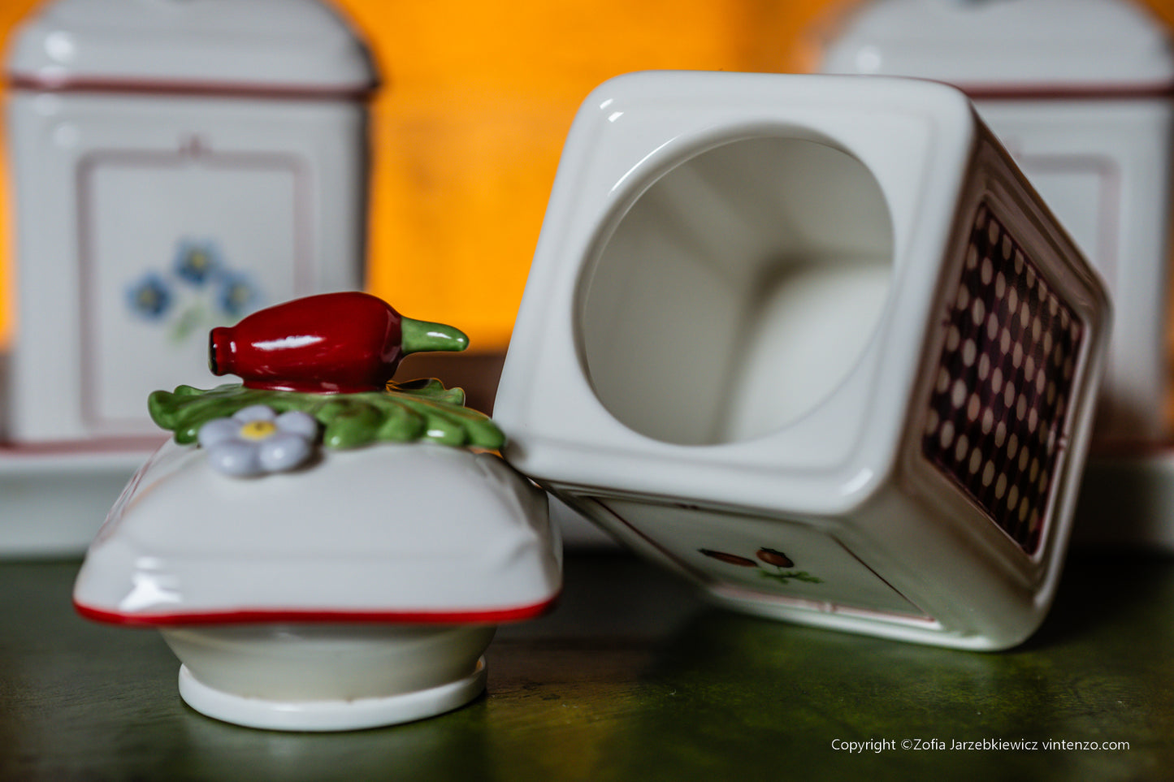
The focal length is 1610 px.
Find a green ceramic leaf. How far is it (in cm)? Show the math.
Pixel: (340, 415)
Opposite edges: (147, 404), (496, 425)
Size in the image = sqrt((496 - 147)**2 + (425 - 404)**2) = 350 px
True size ~ 5.9 cm
Distance from the camera = focal length * true size / size in the image = 1610 * 5.9 / 350 = 27.1 cm
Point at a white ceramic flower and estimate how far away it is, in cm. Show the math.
Pixel: (258, 440)
Opposite edges: (201, 445), (317, 434)
Size in the image = sqrt((317 - 201)**2 + (445 - 434)**2) = 117 px
True size ~ 1.9 cm
Distance from the camera = focal length * true size / size in the image = 1610 * 1.9 / 117 = 26.1 cm
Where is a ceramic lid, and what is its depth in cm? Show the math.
Pixel: (324, 542)
Opposite edges: (88, 553), (553, 536)
Size in the image = sqrt((553 - 88)**2 + (553 - 536)**2) = 465 px
True size ~ 7.3 cm
Distance from the camera = focal length * true size / size in the image = 1610 * 7.3 / 465 = 25.3 cm
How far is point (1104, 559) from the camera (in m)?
0.379
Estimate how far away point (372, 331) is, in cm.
27.9
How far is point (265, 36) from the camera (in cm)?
36.8
